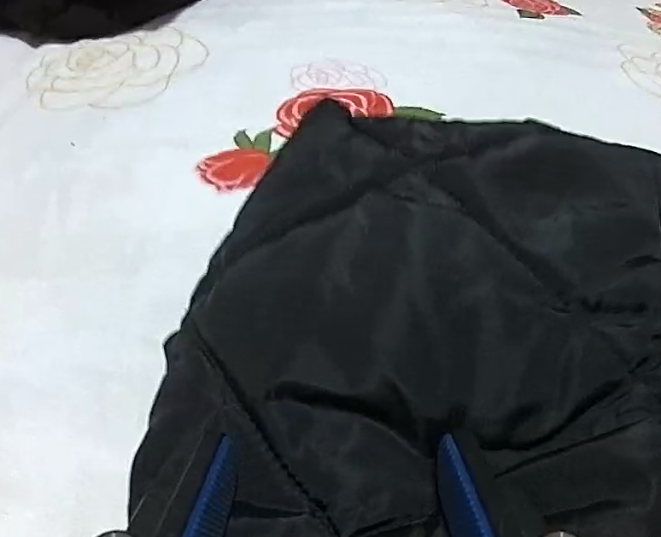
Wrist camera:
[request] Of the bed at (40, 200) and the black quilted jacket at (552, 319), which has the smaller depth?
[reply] The black quilted jacket.
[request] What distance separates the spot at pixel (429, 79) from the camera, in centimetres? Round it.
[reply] 41 cm.
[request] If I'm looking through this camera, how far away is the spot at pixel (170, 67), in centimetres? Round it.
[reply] 44 cm.
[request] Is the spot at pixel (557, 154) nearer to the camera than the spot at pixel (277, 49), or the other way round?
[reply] The spot at pixel (557, 154).
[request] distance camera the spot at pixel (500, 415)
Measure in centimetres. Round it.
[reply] 12 cm.
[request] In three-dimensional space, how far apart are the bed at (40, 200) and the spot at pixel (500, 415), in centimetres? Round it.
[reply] 31 cm.
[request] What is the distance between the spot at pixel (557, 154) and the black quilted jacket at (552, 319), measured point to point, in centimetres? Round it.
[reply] 6 cm.
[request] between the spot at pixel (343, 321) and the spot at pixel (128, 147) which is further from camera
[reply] The spot at pixel (128, 147).
